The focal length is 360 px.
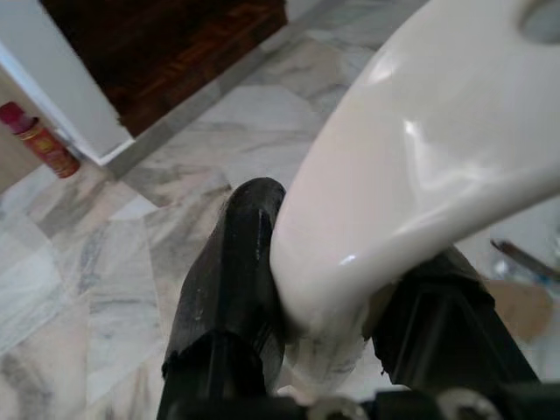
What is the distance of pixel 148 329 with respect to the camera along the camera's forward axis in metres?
0.944

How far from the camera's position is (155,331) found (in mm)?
936

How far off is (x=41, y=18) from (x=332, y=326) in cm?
127.5

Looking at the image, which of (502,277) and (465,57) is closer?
(465,57)

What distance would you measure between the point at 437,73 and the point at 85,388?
3.568ft

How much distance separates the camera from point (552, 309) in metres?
0.785

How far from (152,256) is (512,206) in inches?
44.72

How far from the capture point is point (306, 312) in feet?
0.210

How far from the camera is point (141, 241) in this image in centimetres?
115.2

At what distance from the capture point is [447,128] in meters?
0.064

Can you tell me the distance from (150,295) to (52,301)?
0.339m

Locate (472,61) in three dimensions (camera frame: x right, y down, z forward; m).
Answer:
(0.033, -0.024, 0.061)

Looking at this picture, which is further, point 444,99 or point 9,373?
point 9,373

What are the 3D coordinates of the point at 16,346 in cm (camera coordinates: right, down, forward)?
(-76.0, 40.9, 100.9)

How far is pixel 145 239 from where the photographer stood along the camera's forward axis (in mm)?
1154

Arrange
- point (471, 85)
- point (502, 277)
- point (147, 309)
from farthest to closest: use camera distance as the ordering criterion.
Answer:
point (147, 309), point (502, 277), point (471, 85)

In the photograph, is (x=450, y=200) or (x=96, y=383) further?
(x=96, y=383)

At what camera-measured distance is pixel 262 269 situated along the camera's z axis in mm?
66

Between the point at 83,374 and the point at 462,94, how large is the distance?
1106 mm

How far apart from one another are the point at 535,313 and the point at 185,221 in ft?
3.195

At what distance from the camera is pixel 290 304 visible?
64mm

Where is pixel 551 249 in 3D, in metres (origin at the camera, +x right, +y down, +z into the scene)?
(0.647, 0.110, 0.838)

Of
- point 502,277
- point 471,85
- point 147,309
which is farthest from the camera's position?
point 147,309
